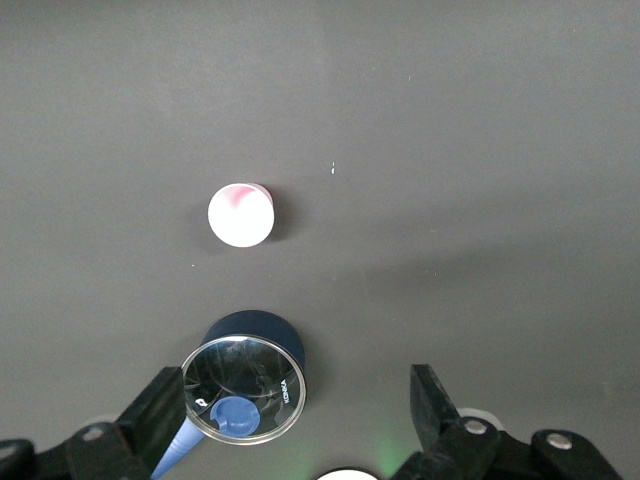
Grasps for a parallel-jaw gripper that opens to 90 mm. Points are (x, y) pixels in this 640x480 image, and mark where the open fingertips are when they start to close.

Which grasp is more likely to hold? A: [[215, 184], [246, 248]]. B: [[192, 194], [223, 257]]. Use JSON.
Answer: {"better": "A", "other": "slips"}

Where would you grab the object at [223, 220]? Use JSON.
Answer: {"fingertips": [[217, 186], [272, 234]]}

